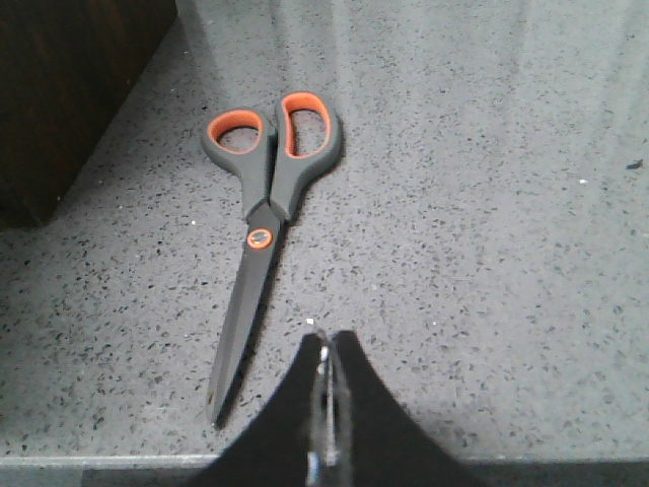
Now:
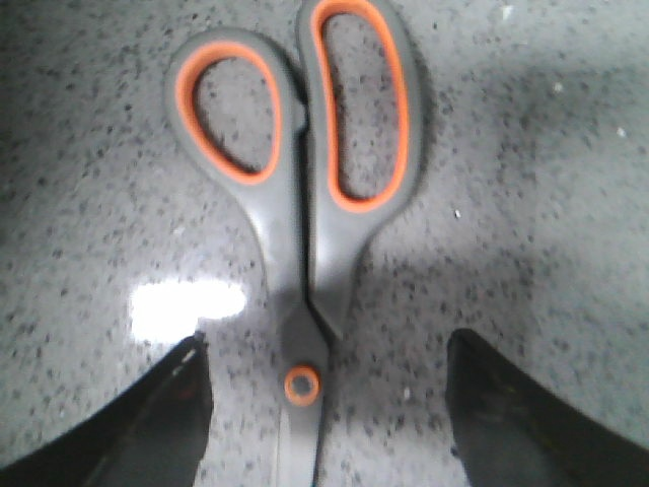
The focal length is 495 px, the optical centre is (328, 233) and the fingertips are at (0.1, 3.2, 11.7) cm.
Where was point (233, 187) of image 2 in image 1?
[231, 156]
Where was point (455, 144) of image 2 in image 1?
[362, 146]
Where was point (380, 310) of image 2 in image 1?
[318, 216]
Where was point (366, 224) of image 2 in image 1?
[306, 163]
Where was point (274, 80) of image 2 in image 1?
[259, 118]
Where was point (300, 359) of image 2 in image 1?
[260, 226]
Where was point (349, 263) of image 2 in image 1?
[295, 180]
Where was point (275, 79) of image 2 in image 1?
[260, 117]
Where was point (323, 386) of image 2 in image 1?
[275, 240]
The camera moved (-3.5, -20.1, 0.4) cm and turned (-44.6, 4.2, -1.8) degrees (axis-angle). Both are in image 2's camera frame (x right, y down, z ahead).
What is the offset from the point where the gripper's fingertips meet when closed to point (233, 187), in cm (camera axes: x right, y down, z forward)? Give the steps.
Match in image 1: (231, 156)
Lens distortion: small
Corrected for the turn = (231, 156) rotated by (44.6, -4.2, 1.8) degrees = (124, -455)
Disparity in y = -455 - 187 = -642 px
Pixels from centre = -455 - 233 = -688 px
Depth = (focal length * move down - pixels from centre * move ahead) / disparity = (495 * (-20.1) - (-688) * 0.4) / (-642) = (-9949.5 - (-275.2)) / (-642) = -9674.3 / (-642) = 15.1 cm
Right of the camera = (x - centre x) * depth / focal length = (233 - 328) * 15.1 / 495 = -2.9 cm
Down from the camera = (y - centre y) * depth / focal length = (187 - 233) * 15.1 / 495 = -1.4 cm
From the fingertips = (right, down, depth) - fingertips = (-2.9, -1.4, 15.1) - (0.1, 3.2, 11.7) = (-3.0, -4.6, 3.4) cm
Would closing now pinch that exact spot? no
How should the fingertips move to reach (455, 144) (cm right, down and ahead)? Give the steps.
Match in image 1: (362, 146)
Lens distortion: small
Corrected for the turn = (362, 146) rotated by (44.6, -4.2, 1.8) degrees = (348, -459)
Disparity in y = -459 - 144 = -603 px
Pixels from centre = -459 - 233 = -692 px
Depth = (focal length * move down - pixels from centre * move ahead) / disparity = (495 * (-20.1) - (-692) * 0.4) / (-603) = (-9949.5 - (-276.8)) / (-603) = -9672.7 / (-603) = 16.0 cm
Right of the camera = (x - centre x) * depth / focal length = (455 - 328) * 16.0 / 495 = 4.1 cm
Down from the camera = (y - centre y) * depth / focal length = (144 - 233) * 16.0 / 495 = -2.9 cm
From the fingertips = (right, down, depth) - fingertips = (4.1, -2.9, 16.0) - (0.1, 3.2, 11.7) = (4.0, -6.1, 4.3) cm
Would closing now pinch that exact spot? no
